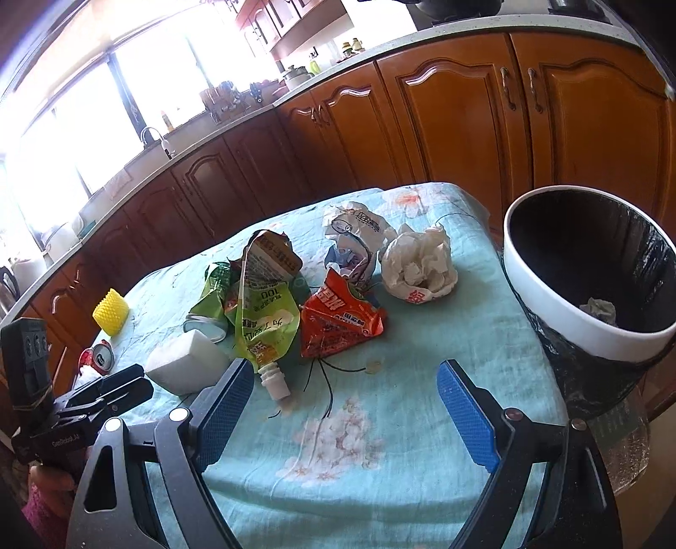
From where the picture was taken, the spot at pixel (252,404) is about 18.2 cm away.
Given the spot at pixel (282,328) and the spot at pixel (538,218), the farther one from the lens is the spot at pixel (538,218).
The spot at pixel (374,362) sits 17.1 cm from the camera.
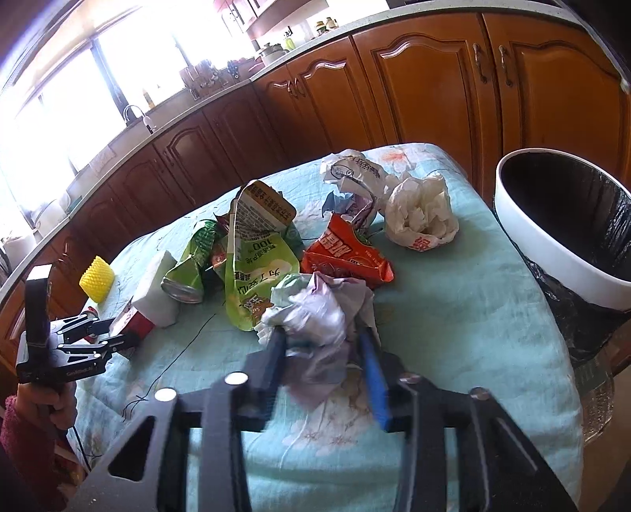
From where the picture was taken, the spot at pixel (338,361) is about 10.6 cm away.
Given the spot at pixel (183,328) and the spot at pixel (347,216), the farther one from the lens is the spot at pixel (183,328).
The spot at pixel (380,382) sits 7.5 cm from the camera.
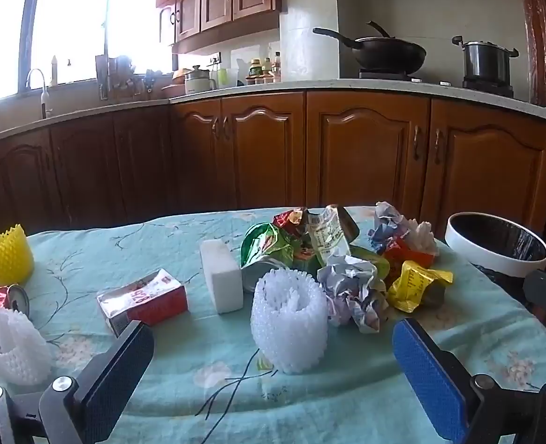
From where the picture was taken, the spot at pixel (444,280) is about 25.3 cm away.
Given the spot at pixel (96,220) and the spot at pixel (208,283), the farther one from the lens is the spot at pixel (96,220).
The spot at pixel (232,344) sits 26.3 cm from the camera.
